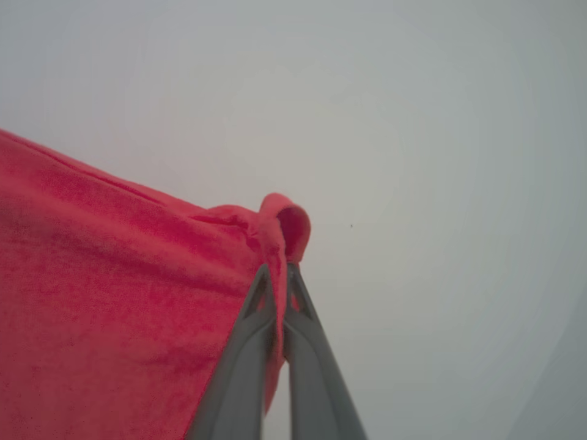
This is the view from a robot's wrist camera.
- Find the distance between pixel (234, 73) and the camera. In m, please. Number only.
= 0.378
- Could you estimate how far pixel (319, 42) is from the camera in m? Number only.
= 0.382
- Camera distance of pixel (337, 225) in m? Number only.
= 0.402
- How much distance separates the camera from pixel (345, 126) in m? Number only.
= 0.392
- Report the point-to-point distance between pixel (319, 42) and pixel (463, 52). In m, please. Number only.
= 0.180
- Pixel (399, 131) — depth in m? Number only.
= 0.393
